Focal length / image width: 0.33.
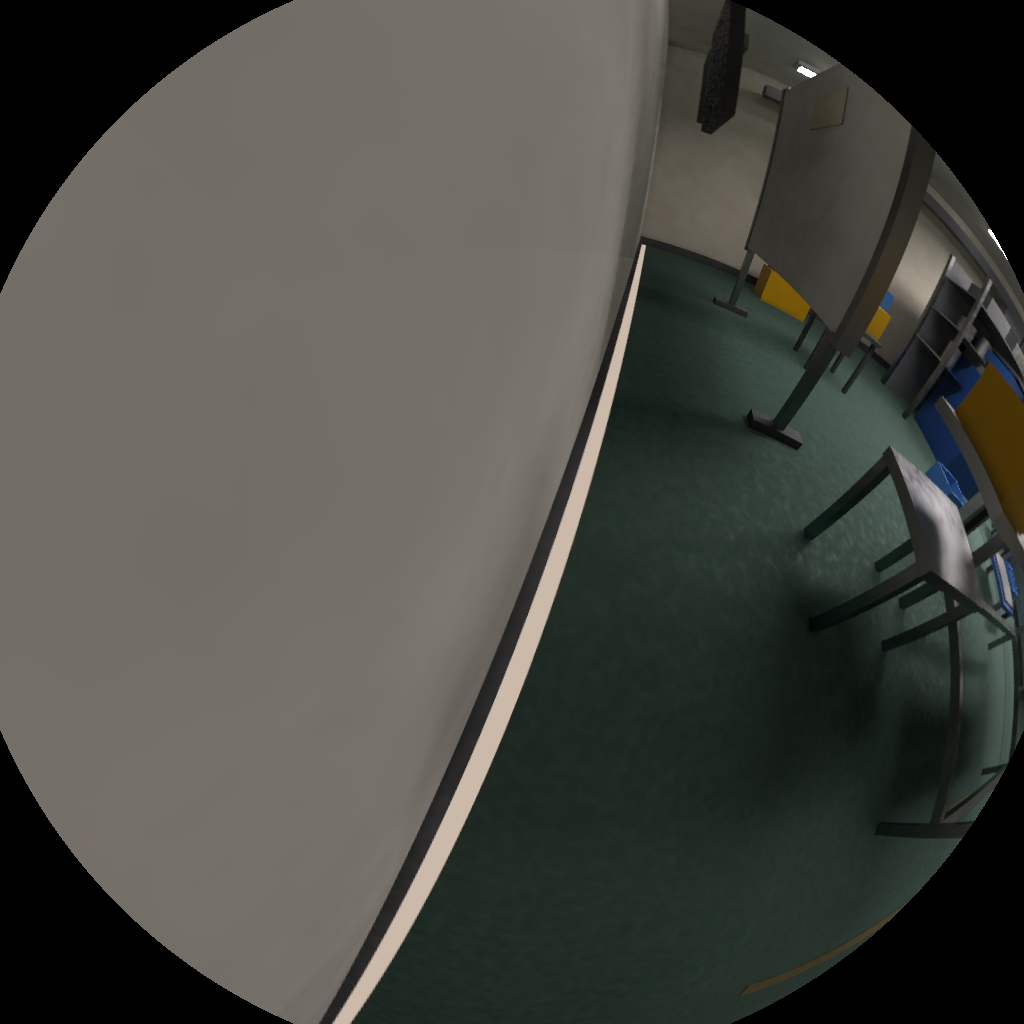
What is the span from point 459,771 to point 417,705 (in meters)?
0.61

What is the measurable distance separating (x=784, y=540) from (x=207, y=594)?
1627 mm

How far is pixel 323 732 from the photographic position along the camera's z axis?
113 mm

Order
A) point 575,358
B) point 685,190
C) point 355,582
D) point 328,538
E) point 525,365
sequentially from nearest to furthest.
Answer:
point 328,538 < point 355,582 < point 525,365 < point 575,358 < point 685,190

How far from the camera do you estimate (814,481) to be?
128.0 cm

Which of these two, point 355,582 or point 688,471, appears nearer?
point 355,582

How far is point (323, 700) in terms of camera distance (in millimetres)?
110

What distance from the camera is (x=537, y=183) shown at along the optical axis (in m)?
0.13

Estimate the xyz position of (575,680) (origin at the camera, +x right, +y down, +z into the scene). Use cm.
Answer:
(18.3, 48.7, 87.4)

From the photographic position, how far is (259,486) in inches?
2.52

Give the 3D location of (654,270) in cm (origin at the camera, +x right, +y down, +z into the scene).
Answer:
(154.7, -262.1, 275.1)

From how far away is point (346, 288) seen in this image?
6.6 cm

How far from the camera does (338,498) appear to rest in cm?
9.6

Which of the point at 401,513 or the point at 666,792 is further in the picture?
the point at 666,792

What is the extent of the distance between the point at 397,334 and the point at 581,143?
28.9cm

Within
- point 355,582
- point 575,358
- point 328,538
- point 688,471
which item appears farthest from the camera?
point 688,471

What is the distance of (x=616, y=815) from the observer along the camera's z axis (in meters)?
0.65

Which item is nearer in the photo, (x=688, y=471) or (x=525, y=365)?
(x=525, y=365)

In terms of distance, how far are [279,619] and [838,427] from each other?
9.618 feet

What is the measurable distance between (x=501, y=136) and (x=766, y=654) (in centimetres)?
137.6

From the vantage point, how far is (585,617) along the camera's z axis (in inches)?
38.32

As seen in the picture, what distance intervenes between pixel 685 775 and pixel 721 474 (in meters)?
1.19

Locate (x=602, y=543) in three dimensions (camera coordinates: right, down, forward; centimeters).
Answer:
(30.6, 10.6, 110.3)
